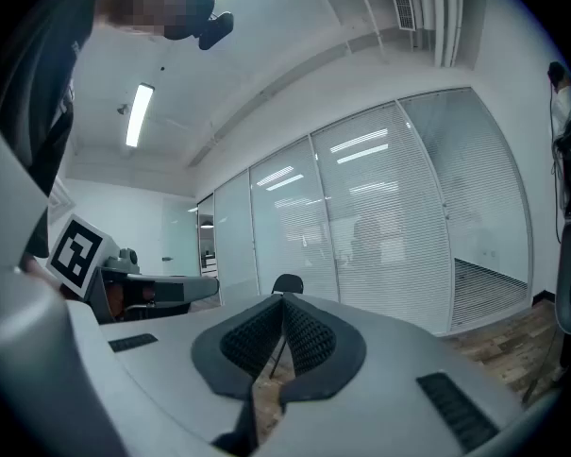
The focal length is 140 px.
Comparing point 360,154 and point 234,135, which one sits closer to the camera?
point 360,154

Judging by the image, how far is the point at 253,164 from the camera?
7.349 ft

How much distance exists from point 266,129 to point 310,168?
1.23m

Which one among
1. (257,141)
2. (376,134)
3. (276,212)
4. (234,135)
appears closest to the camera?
(376,134)

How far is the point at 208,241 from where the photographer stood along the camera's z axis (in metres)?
3.13

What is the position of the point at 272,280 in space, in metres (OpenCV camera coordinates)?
(-0.180, 0.719, 1.893)

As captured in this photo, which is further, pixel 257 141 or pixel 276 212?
pixel 257 141

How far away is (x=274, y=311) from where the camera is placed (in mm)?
93

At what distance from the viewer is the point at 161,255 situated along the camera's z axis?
2530 mm

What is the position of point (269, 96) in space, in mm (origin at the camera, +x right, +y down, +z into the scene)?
(-297, -2434, 2051)

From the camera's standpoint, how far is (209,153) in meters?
3.30

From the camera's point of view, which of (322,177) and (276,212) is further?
(276,212)

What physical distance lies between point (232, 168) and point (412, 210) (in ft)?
9.42

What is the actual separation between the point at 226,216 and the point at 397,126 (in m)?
2.91

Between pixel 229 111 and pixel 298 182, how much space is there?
2.08m

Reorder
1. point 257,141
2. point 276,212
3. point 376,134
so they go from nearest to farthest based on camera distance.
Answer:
point 376,134, point 276,212, point 257,141

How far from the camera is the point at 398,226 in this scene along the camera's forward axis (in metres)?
1.11

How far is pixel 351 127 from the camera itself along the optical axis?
1.37 m

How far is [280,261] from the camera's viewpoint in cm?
183.5

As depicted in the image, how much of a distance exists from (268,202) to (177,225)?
2.58 meters

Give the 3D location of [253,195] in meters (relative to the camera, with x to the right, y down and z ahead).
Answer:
(-0.510, -0.516, 2.198)

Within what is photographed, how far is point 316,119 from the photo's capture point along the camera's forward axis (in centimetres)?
161.3

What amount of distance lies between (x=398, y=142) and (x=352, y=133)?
522mm
